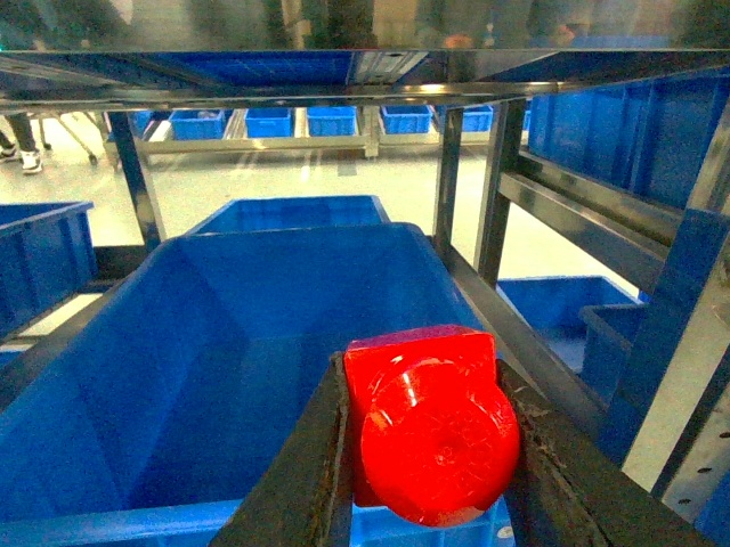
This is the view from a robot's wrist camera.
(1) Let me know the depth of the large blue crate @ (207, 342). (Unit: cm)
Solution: Roughly 64.3 centimetres.
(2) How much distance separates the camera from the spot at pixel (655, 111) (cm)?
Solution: Its depth is about 57.8 centimetres.
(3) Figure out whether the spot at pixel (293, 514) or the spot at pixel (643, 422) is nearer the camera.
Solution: It's the spot at pixel (293, 514).
